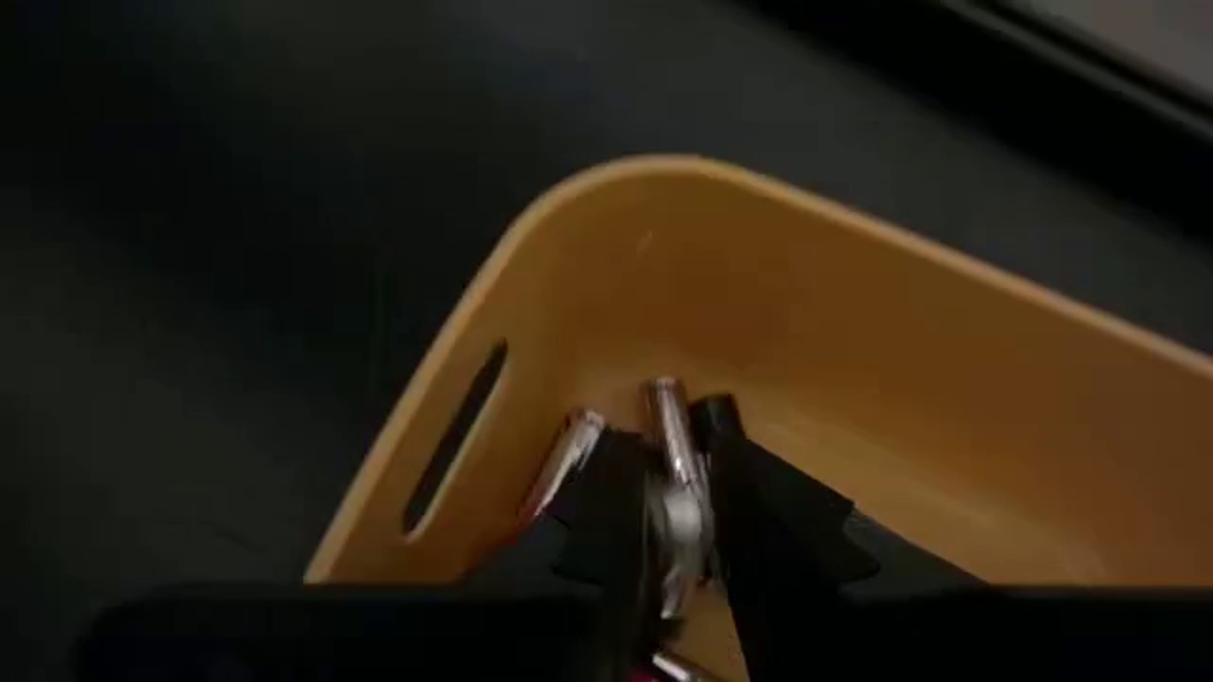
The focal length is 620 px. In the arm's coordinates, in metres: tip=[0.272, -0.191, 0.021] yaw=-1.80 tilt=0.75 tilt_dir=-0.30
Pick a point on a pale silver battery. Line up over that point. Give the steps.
Pale silver battery: at (671, 472)
Going straight down, the gripper lands at: (662, 461)
Error right in the picture ≈ 0.002 m
Error up in the picture ≈ -0.003 m
Picture right, in the arm's axes = (cos(yaw), sin(yaw)) = (cos(-1.80), sin(-1.80)) = (-0.227, -0.974)
Picture up, in the arm's axes = (-sin(yaw), cos(yaw)) = (0.974, -0.227)
Move = error right × picture right + error up × picture up = 0.002 × (-0.227, -0.974) + (-0.003) × (0.974, -0.227) = (-0.003, -0.001) m
Goal = tip + move = (0.272, -0.191) + (-0.003, -0.001) = (0.269, -0.192) m
Length of the move = √((-0.003)² + (-0.001)²) = 0.003 m
Lined up to begin with (within 0.02 m)? 0.003 < 0.02, so yes
